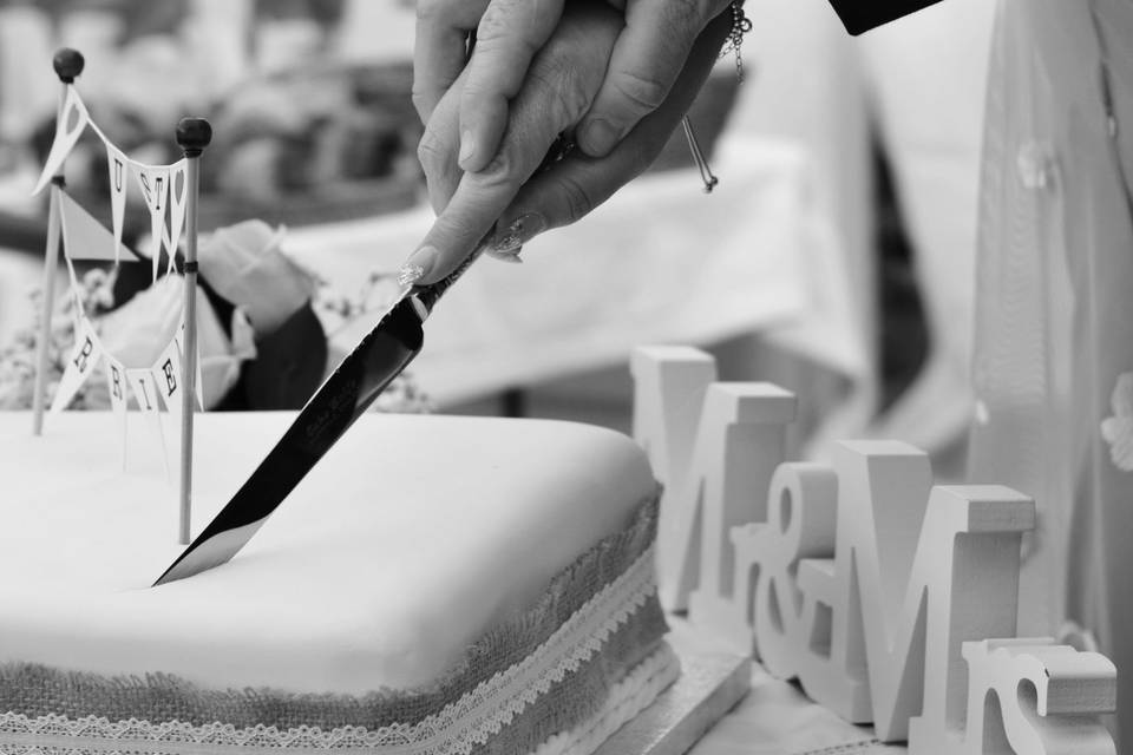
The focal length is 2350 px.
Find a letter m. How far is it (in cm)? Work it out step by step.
Location: (919, 583)
Edge pixels: (915, 743), (922, 453)
Span in the image = sqrt((922 - 915)^2 + (743 - 453)^2) = 290 px
True span: about 10.7 cm
Depth = focal length * true span / span in the image = 2350 * 10.7 / 290 = 86.7 cm
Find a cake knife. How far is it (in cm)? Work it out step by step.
Location: (327, 414)
Edge pixels: (161, 584), (568, 142)
Span in the image = sqrt((568 - 161)^2 + (584 - 142)^2) = 601 px
True span: about 19.3 cm
Depth = focal length * true span / span in the image = 2350 * 19.3 / 601 = 75.5 cm
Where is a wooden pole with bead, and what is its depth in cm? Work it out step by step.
Location: (188, 376)
Edge pixels: (184, 543), (195, 118)
Span in the image = sqrt((195 - 184)^2 + (543 - 118)^2) = 425 px
True span: about 14.0 cm
Depth = focal length * true span / span in the image = 2350 * 14.0 / 425 = 77.4 cm
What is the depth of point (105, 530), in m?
0.79
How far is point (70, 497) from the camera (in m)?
0.82
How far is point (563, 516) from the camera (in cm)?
83.5
